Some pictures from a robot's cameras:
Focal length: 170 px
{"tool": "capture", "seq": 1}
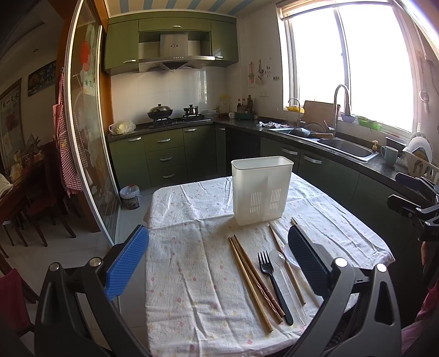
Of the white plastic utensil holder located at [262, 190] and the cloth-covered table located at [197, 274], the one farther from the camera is the white plastic utensil holder.
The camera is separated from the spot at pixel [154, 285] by 26.5 cm.
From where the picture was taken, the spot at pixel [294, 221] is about 42.1 cm away.
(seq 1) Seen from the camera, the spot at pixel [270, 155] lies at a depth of 121.1 cm.
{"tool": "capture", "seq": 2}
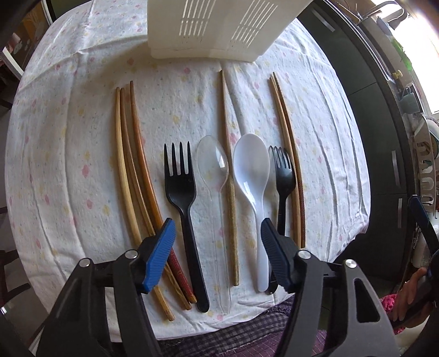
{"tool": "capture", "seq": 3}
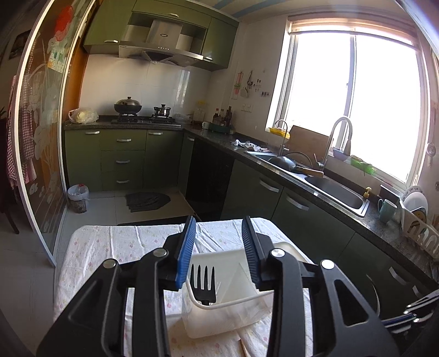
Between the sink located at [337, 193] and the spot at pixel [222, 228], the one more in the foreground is the spot at pixel [222, 228].
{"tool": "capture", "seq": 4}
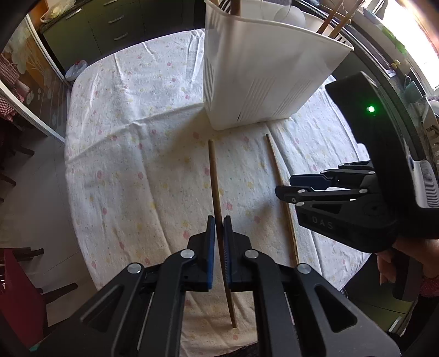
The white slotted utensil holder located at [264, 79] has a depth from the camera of 13.3 cm.
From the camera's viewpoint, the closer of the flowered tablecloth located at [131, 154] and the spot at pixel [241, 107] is the spot at pixel [241, 107].
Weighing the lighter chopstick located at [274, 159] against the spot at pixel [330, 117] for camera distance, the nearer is the lighter chopstick located at [274, 159].
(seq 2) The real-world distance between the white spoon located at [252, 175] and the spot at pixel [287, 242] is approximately 8.4 cm.
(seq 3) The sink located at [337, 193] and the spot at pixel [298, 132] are 60.7 cm apart.
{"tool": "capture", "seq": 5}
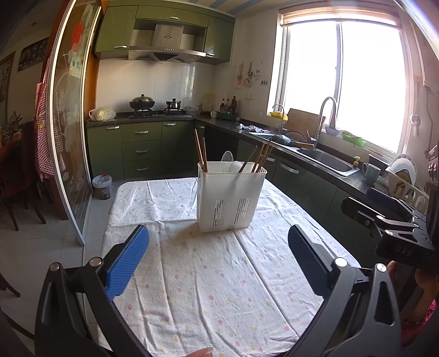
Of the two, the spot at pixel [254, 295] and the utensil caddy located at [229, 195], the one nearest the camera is the spot at pixel [254, 295].
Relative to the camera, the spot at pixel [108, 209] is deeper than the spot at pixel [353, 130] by 44.8 cm.
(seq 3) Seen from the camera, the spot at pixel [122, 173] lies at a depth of 157.9 cm.
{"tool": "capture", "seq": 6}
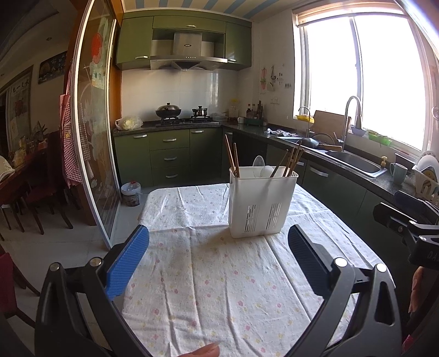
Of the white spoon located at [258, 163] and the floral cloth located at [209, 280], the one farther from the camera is the white spoon.
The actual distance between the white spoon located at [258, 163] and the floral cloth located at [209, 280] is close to 27.0 cm.
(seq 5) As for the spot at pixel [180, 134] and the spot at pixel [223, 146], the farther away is the spot at pixel [180, 134].
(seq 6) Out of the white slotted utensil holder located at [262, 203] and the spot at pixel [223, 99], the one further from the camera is the spot at pixel [223, 99].
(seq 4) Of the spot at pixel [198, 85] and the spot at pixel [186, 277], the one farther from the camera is the spot at pixel [198, 85].
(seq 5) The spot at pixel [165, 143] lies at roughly 189.4 cm from the camera.
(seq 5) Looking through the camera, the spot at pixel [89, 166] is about 153.9 cm away.
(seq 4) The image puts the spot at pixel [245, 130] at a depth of 22.5 cm.
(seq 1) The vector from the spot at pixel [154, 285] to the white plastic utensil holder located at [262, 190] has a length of 31.4 cm.
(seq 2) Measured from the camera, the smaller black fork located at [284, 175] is 16.3 cm away.
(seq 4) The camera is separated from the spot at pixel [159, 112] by 21.7 cm.
